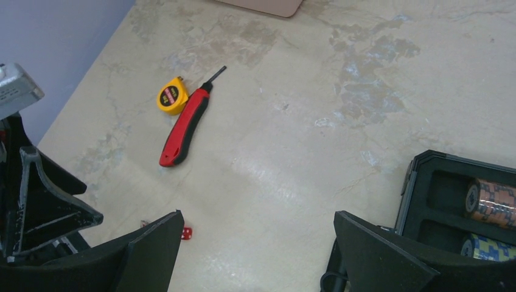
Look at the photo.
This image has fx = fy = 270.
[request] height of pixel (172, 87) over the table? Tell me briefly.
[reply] It's 2.0 centimetres up.
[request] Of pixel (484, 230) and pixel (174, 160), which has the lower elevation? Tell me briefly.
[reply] Pixel (174, 160) is lower.
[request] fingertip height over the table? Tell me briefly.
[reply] I'd estimate 21.3 centimetres.
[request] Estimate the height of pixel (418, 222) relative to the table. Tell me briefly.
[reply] Its height is 5.3 centimetres.
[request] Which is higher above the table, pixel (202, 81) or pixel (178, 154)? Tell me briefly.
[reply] Pixel (178, 154) is higher.
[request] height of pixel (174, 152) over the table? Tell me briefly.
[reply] It's 2.1 centimetres up.
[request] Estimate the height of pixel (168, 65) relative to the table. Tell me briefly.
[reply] Its height is 0.0 centimetres.
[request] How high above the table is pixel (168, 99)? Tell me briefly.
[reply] Its height is 2.1 centimetres.
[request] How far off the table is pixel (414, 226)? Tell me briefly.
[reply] Its height is 5.3 centimetres.
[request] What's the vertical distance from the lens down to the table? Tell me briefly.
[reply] It's 35.4 centimetres up.
